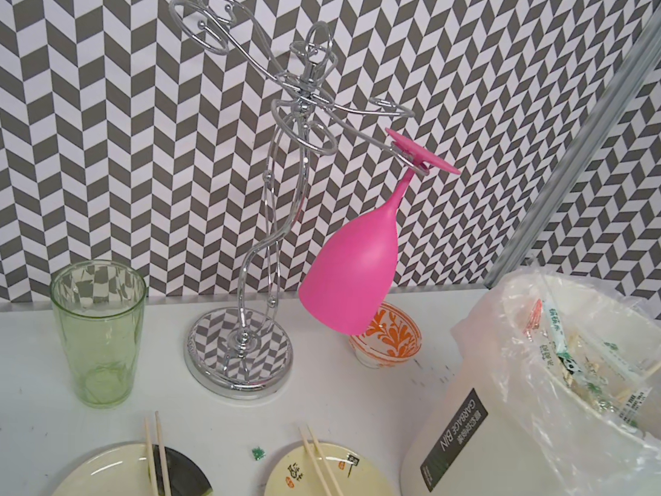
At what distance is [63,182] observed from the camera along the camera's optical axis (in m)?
0.447

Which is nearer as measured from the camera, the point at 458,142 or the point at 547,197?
the point at 458,142

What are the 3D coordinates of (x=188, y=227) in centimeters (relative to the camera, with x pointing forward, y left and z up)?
(55.1, 19.7, 2.4)

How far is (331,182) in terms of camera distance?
627 millimetres

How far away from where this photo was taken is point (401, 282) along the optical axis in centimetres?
80.9

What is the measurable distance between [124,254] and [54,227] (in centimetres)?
9.1

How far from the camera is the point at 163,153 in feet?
1.579

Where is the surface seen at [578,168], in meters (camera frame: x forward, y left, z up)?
(0.792, -0.421, 0.124)

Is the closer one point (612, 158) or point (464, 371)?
point (464, 371)

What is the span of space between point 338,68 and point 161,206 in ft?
0.890

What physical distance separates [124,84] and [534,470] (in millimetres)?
499

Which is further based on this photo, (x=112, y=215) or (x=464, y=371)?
(x=112, y=215)

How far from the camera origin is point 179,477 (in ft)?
1.224

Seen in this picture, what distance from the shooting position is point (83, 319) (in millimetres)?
336

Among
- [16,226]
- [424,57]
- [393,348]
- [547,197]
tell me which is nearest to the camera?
[16,226]

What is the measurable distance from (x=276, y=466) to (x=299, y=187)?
0.914 ft

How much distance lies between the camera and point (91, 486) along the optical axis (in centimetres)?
34.1

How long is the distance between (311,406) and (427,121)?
0.404 meters

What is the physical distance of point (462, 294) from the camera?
88.8cm

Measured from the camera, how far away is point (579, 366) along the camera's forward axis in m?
0.376

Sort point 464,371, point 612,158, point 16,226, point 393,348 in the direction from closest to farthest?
1. point 464,371
2. point 16,226
3. point 393,348
4. point 612,158

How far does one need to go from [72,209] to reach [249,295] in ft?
0.938

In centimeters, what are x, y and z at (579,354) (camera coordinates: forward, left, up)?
(39.9, -22.5, -9.3)
